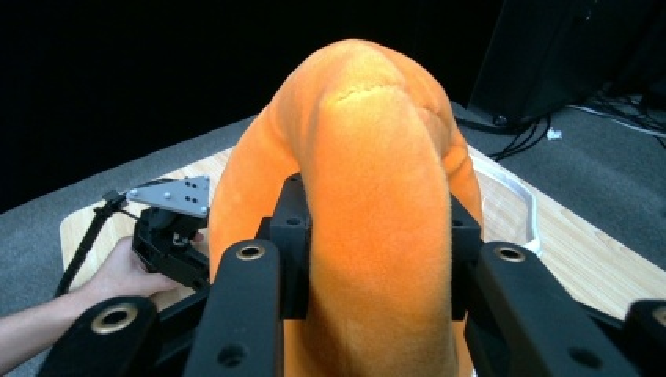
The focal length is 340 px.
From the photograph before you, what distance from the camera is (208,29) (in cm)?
120.6

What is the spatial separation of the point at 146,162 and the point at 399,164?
63.17 inches

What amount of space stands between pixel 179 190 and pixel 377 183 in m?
0.301

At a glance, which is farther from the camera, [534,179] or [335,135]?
[534,179]

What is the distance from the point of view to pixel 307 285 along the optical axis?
80mm

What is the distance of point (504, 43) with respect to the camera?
1308 millimetres

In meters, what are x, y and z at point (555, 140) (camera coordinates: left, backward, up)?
(-0.994, -1.513, 0.212)

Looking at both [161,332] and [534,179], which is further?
[534,179]

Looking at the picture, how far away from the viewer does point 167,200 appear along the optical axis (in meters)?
0.310

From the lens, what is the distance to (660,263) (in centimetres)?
108.6

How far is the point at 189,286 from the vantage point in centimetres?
33.7

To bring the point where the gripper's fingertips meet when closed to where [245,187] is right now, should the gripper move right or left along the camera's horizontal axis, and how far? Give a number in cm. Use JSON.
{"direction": "left", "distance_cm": 4.4}

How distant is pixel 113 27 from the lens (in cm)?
105.5

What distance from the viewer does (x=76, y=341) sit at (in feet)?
0.170

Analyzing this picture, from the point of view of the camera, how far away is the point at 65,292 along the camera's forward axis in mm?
392

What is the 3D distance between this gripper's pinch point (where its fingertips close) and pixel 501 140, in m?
1.610

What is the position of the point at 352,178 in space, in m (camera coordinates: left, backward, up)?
(-0.004, -0.069, 0.002)

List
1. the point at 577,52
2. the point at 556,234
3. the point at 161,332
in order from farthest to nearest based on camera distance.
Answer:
the point at 577,52 → the point at 556,234 → the point at 161,332

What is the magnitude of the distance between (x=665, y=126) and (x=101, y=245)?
2.135 m

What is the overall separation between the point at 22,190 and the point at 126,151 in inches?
14.47

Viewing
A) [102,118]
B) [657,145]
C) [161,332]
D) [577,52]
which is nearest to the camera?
[161,332]

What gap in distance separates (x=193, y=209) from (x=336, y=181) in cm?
28.3

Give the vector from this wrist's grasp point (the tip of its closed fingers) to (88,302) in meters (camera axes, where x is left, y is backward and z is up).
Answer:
(0.260, -0.238, -0.112)

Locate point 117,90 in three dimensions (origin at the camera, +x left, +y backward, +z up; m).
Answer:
(0.746, -1.174, 0.339)

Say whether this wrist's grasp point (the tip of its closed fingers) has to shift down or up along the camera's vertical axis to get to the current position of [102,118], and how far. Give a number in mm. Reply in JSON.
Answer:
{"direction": "up", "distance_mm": 255}

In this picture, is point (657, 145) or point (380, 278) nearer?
point (380, 278)

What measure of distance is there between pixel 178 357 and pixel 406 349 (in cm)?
4.4
